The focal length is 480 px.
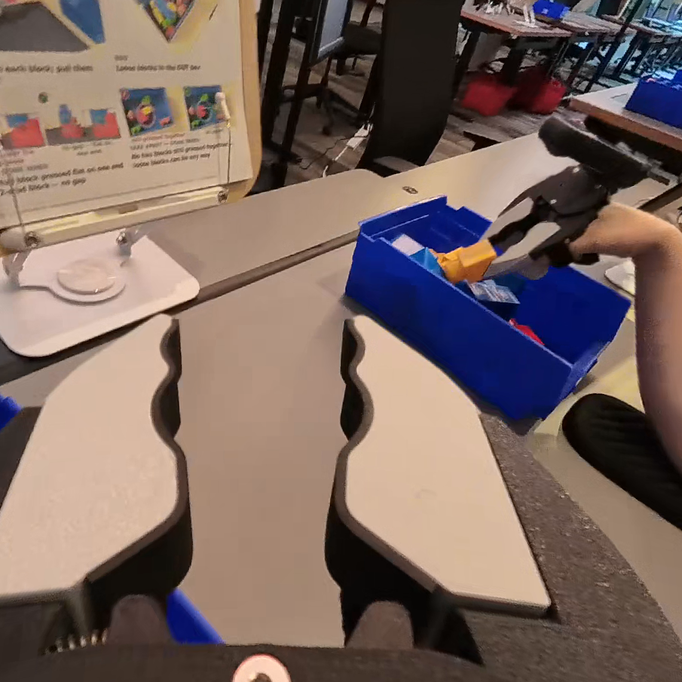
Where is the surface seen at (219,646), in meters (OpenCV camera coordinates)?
(-0.014, 0.034, 0.050)

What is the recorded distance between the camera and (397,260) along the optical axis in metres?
0.58

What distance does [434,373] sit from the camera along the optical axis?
10.9 cm

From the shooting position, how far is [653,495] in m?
0.54

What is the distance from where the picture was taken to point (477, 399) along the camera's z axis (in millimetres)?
584

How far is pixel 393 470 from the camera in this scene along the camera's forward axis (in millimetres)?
82

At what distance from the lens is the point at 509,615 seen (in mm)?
64

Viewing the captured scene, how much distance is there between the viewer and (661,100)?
6.422 ft

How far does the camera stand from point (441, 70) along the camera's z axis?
1.64 meters

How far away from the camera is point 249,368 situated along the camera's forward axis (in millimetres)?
503
